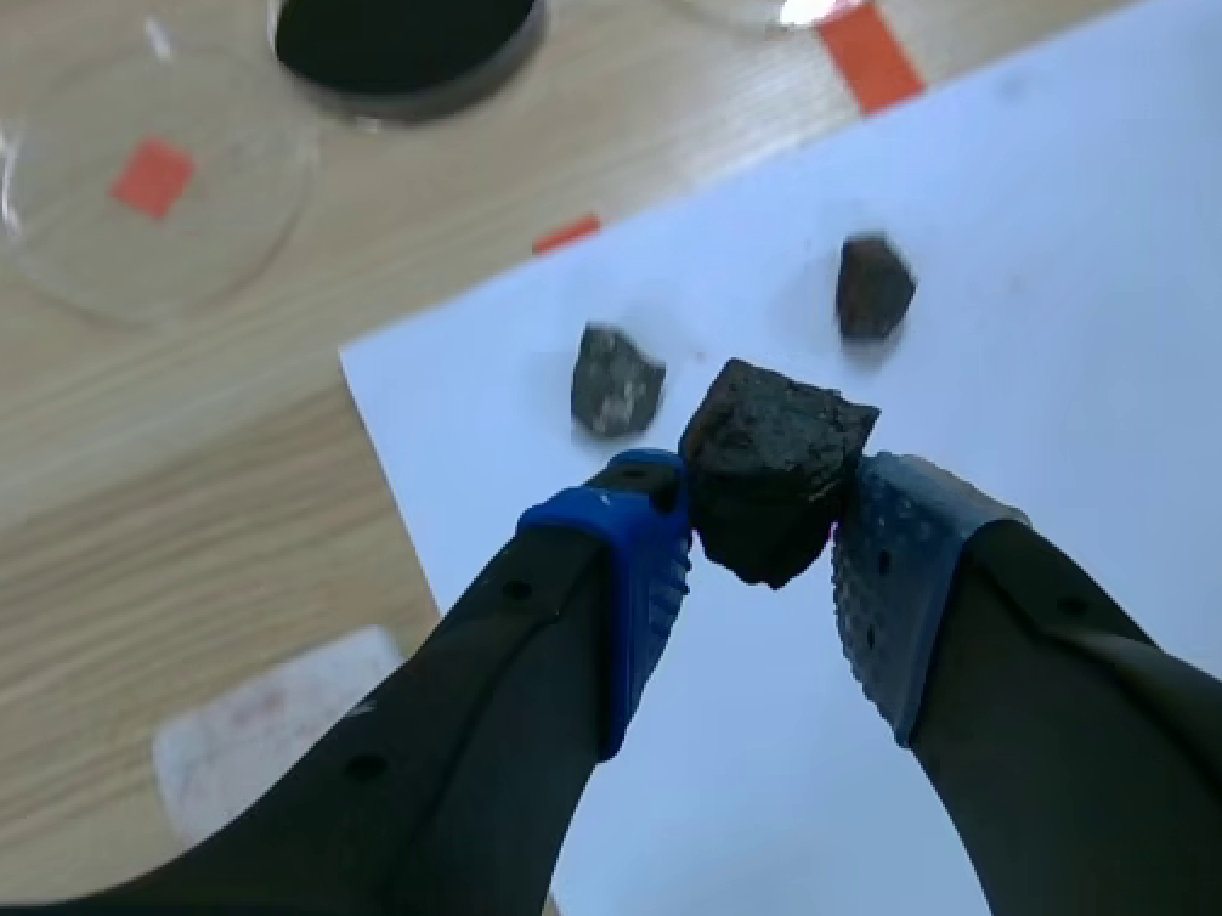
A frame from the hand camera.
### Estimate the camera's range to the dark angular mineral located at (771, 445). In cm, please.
11.7 cm

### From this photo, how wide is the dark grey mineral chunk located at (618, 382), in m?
0.021 m

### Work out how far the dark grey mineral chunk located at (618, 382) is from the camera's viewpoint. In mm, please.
234 mm

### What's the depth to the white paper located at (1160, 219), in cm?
25.5 cm

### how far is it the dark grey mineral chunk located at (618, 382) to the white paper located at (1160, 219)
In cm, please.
15.4 cm

